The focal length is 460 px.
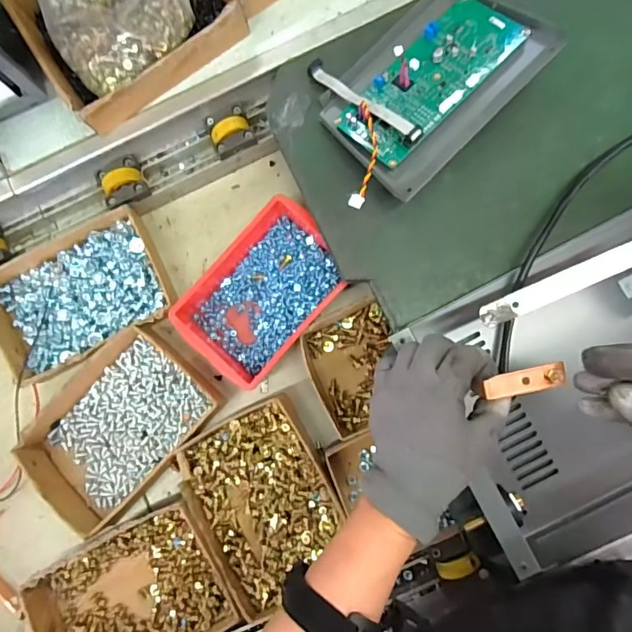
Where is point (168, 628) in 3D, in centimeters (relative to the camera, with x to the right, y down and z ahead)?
(-16.9, 35.9, 52.3)

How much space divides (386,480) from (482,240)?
0.914 feet

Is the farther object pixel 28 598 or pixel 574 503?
pixel 28 598

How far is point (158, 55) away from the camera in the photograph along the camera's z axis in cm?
48.5

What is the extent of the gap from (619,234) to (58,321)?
64.4 cm

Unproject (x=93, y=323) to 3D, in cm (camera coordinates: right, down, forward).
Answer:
(-27.2, 0.9, 55.8)

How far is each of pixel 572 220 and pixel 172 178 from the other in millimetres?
461

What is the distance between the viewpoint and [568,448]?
44.3cm

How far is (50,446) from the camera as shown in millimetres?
572

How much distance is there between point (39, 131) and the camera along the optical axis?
0.556 m

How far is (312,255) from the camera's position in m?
0.559

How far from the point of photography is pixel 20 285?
0.583 m

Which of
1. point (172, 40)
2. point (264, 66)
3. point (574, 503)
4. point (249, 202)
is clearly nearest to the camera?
point (574, 503)

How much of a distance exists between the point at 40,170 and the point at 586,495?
27.03 inches

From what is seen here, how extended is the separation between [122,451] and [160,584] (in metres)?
0.159

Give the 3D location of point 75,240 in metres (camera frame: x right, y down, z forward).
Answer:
(-0.302, -0.095, 0.574)

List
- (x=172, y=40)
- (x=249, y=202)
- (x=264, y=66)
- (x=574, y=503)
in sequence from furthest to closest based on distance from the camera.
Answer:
1. (x=249, y=202)
2. (x=264, y=66)
3. (x=172, y=40)
4. (x=574, y=503)

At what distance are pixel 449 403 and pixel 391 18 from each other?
1.409ft

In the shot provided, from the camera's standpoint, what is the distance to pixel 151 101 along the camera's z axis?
1.722 feet

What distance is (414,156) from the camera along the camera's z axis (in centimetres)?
46.3

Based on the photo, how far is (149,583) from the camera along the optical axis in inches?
21.06

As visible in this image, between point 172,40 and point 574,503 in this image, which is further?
point 172,40
